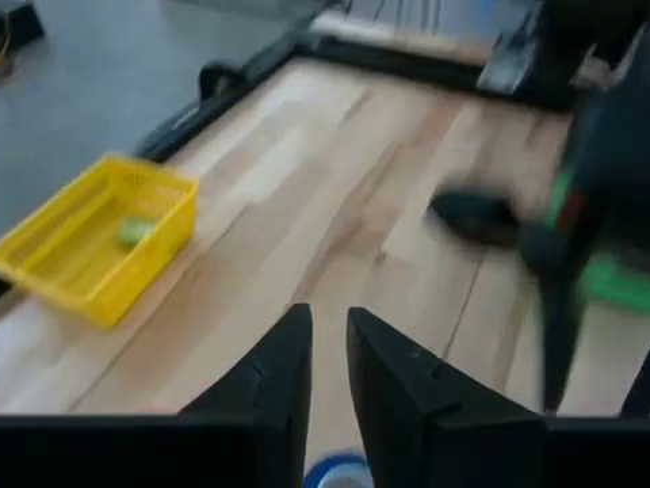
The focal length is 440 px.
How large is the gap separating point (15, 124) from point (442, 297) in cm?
239.8

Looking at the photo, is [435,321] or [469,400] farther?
[435,321]

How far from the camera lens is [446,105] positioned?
67.9cm

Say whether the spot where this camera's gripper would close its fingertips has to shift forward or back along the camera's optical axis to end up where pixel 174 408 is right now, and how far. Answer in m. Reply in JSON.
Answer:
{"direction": "forward", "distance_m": 0.228}

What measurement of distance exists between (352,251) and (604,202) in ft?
0.99

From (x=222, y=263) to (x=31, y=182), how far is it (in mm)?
1757

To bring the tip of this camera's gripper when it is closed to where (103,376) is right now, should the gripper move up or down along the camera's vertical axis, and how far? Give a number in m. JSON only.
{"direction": "down", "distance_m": 0.091}

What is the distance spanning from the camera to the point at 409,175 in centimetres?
55.6

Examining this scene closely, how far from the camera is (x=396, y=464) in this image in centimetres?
7.2

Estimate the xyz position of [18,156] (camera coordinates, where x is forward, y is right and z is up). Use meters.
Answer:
(1.868, -1.386, 0.396)

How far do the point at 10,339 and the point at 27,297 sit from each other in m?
0.04

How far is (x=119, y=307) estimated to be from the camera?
0.37m

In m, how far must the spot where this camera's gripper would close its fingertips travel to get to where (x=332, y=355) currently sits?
0.28

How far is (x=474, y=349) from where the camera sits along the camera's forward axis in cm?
38.8

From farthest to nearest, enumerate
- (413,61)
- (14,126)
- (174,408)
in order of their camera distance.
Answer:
(14,126)
(413,61)
(174,408)

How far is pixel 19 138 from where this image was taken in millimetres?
1968

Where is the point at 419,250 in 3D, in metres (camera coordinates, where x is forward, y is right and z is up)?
(0.468, 0.097, -0.006)

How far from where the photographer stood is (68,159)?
188.0cm

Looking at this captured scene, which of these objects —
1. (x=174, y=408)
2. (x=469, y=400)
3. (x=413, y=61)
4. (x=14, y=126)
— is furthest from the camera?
(x=14, y=126)

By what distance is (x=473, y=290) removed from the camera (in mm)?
432

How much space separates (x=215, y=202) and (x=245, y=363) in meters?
0.46

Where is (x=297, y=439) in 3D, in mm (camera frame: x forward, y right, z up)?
(70, -4, -31)

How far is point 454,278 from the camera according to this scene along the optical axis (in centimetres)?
44.3

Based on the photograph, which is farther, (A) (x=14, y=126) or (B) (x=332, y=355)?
(A) (x=14, y=126)

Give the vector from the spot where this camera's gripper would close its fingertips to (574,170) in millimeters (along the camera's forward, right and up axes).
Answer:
(69, 96, 49)

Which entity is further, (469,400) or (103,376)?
(103,376)
